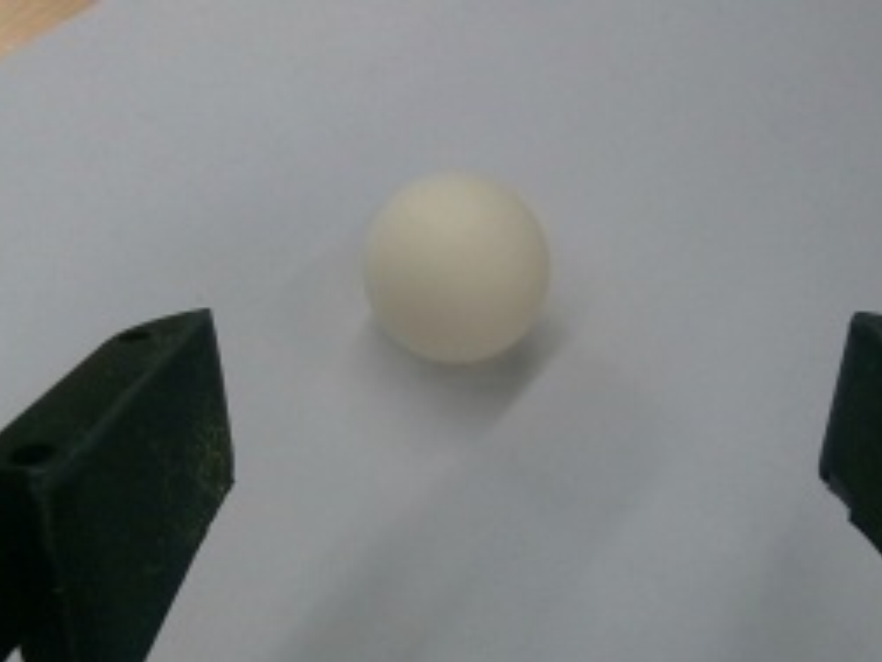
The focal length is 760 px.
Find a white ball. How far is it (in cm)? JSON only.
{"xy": [456, 239], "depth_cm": 14.7}
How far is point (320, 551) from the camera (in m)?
0.154
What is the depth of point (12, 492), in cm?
6.7
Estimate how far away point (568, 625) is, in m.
0.150
